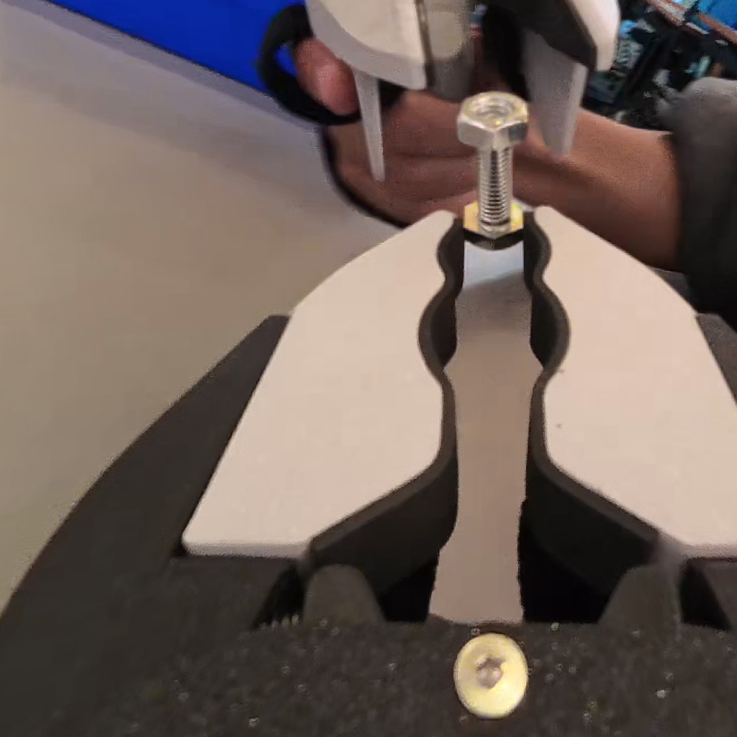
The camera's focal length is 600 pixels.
greater camera distance (the point at (53, 420), the point at (606, 227))	point at (606, 227)
the point at (58, 612) z distance from camera (centimeters)	7
the point at (419, 34) distance to camera (centimeters)	11
